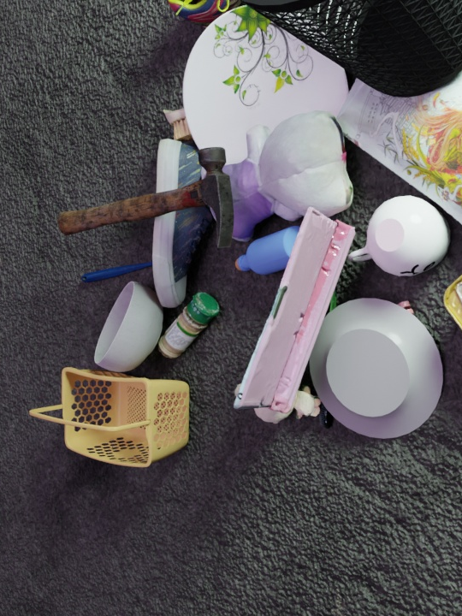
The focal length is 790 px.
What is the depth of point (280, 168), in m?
0.929
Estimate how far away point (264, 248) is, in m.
0.991
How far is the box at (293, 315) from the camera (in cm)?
90.0
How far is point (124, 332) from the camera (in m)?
1.104
